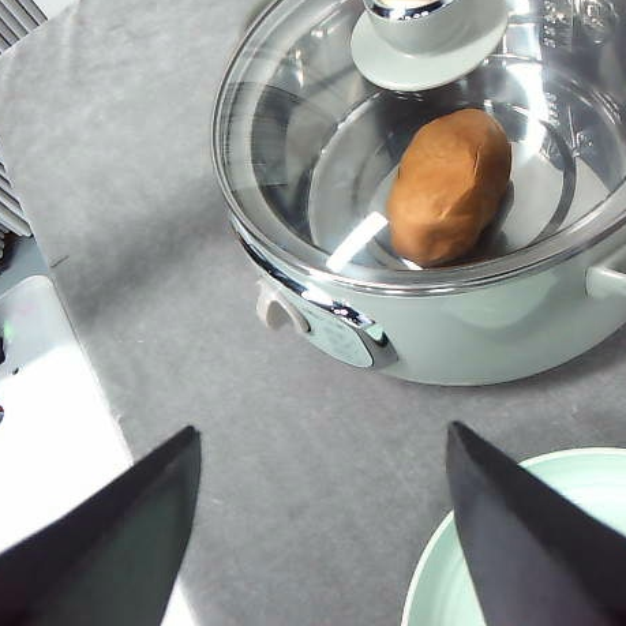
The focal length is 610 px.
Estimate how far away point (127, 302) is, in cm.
47.8
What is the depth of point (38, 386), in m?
0.465
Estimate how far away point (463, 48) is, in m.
0.262
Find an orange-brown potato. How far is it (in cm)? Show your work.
Location: (456, 162)
Opposite edges: (412, 259), (484, 114)
Size in pixels = √((484 − 412)² + (259 − 114)²) = 162 px
Physical size ≈ 8.6 cm
Distance from the camera = focal length × physical size ÷ size in pixels = 610 × 8.6 ÷ 162 = 32.4 cm
